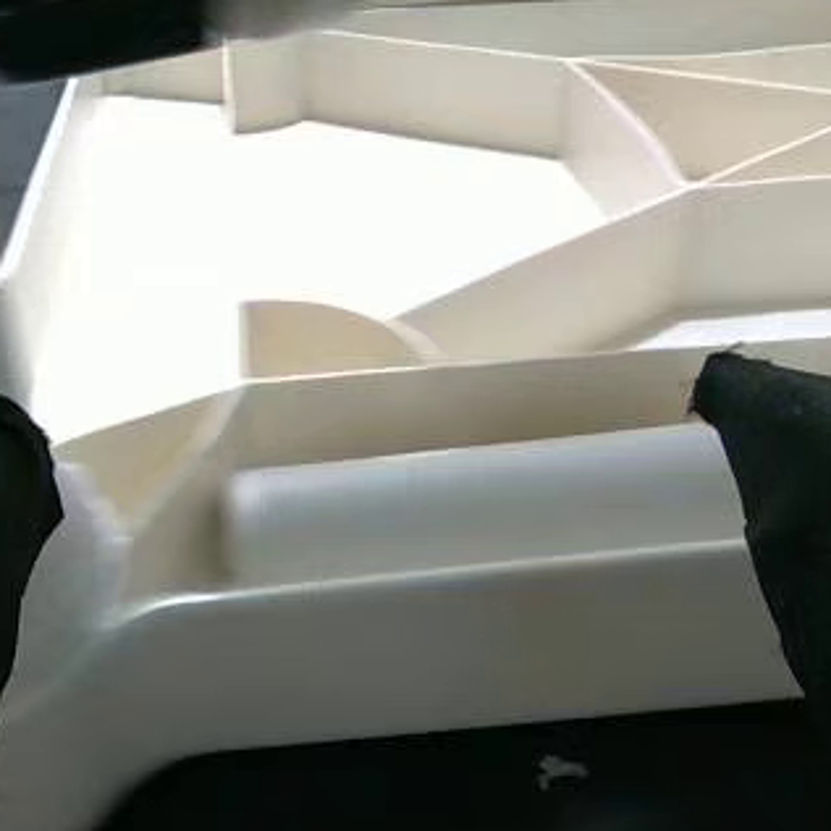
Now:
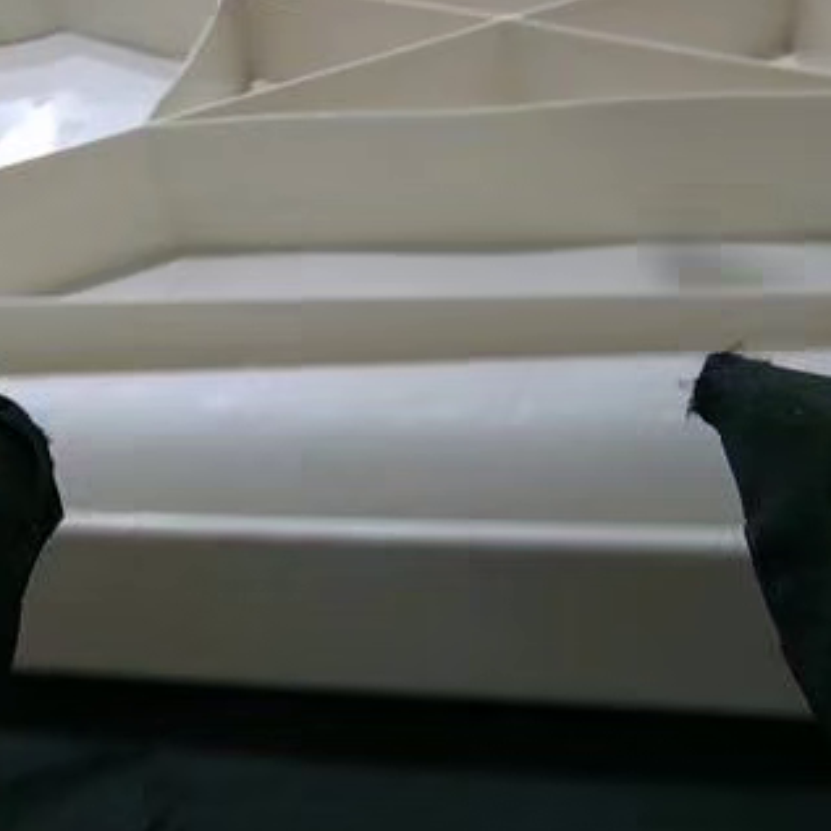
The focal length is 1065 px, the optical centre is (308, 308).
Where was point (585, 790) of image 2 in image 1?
out of view
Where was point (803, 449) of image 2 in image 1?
on the gripper
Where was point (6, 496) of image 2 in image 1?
on the gripper
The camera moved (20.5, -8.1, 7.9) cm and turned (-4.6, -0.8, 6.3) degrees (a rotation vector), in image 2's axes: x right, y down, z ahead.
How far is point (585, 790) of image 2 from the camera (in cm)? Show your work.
Match in image 1: out of view, so can't triangulate
Depth ≈ 13.8 cm
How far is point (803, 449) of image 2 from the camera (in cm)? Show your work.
Match in image 1: it moves with the camera, so can't triangulate
Depth ≈ 8.7 cm
